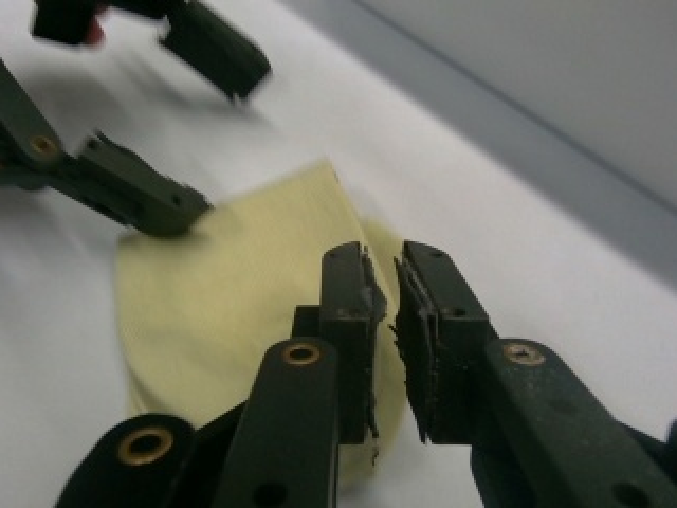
How far does the camera sit from the cloth at (x=235, y=307)? (Unit: centimetres) Answer in a sentence.
I'd say 13.5 centimetres.
In this picture, how far from the camera is the point at (x=555, y=34)? (Unit: centimetres) Tell me briefly.
15.7 centimetres.
Compared with the point at (x=132, y=140), is the point at (x=123, y=327) farther from the camera? Write 1 for yes and 0 for no.
0
I want to know how far the point at (x=98, y=267) is from the camera. (Unit: centimetres) Answer in a sentence.
The depth is 16.5 centimetres.
What's the range from the camera to the point at (x=265, y=236)? (Unit: centimetres) Answer in a sentence.
Its depth is about 15.2 centimetres.
Distance of the point at (x=572, y=257) from the lens? (Unit: centimetres) Answer in a sentence.
It's roughly 15.8 centimetres from the lens.
what depth is the point at (x=123, y=261) at
(Unit: centimetres) Answer in a sentence.
That's 16.4 centimetres.
